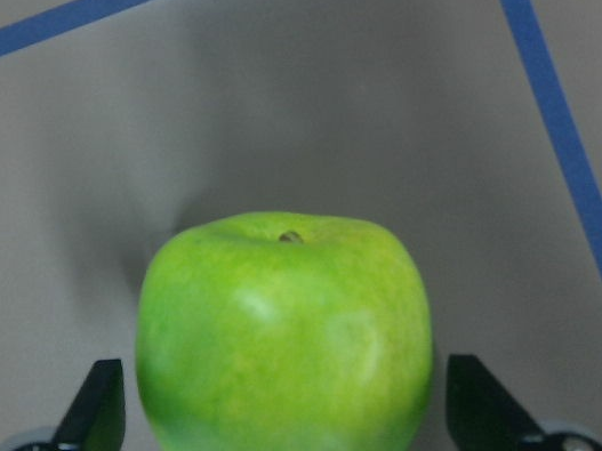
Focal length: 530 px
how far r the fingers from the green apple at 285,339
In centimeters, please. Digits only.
5.2
